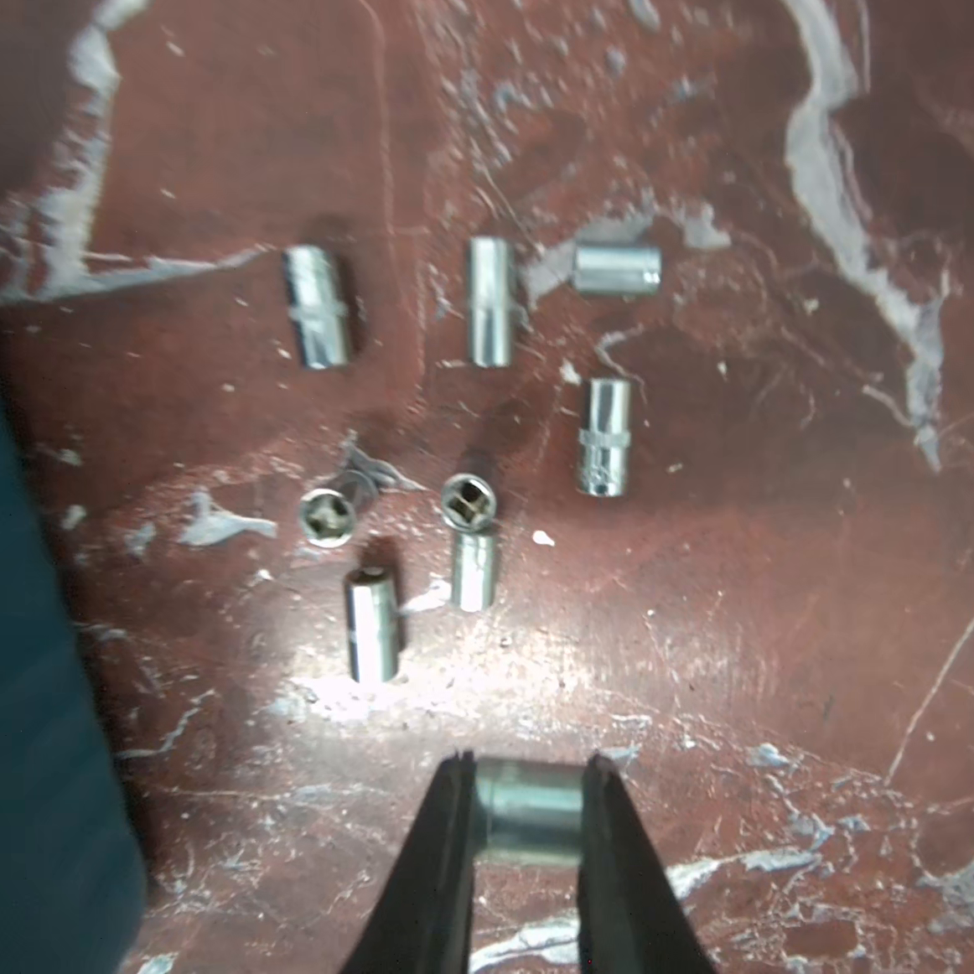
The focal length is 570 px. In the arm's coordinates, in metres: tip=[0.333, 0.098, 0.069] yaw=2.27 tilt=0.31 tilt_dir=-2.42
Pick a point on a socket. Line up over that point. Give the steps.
Socket: at (532, 811)
Spot straight below the gripper: (525, 785)
Offset right in the picture ≈ 0.001 m
Offset up in the picture ≈ 0.001 m
Picture right, in the arm's axes = (cos(yaw), sin(yaw)) = (cos(2.27), sin(2.27)) = (-0.644, 0.765)
Picture up, in the arm's axes = (-sin(yaw), cos(yaw)) = (-0.765, -0.644)
Move = offset right * picture right + offset up * picture up = 0.001 * (-0.644, 0.765) + 0.001 * (-0.765, -0.644) = (-0.001, 0.000) m
Target = tip + move = (0.333, 0.098) + (-0.001, 0.000) = (0.332, 0.098) m
Distance to move = sqrt((-0.001)^2 + 0.000^2) = 0.001 m
Lined up already (within 0.02 m)? 0.001 < 0.02, so yes
